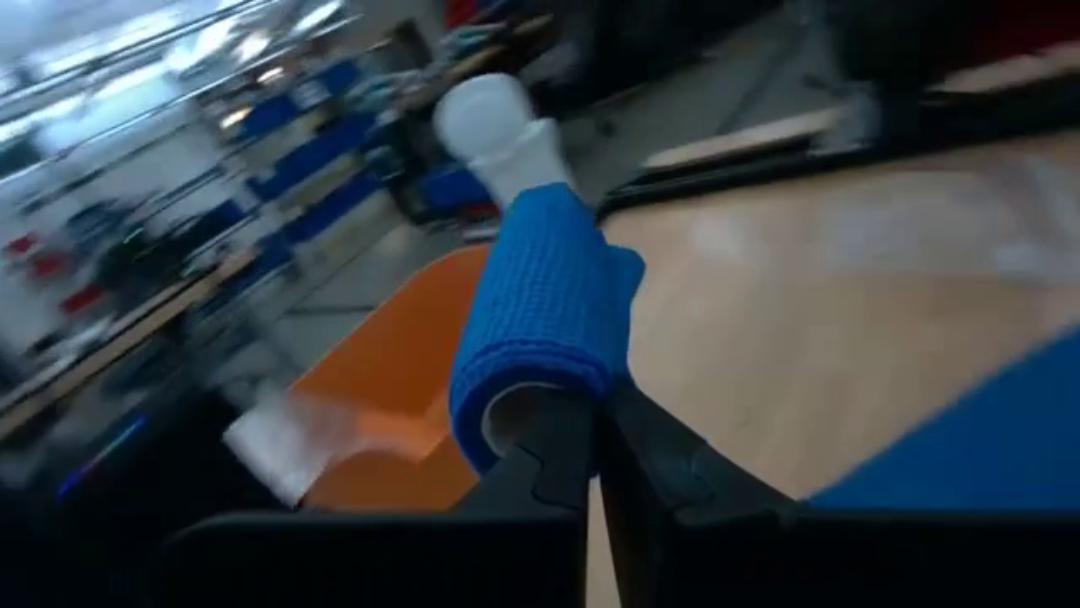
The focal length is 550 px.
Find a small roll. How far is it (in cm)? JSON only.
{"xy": [545, 338], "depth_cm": 9.7}
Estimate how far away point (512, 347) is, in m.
0.097
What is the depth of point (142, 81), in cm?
384.4
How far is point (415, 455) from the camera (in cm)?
37.5
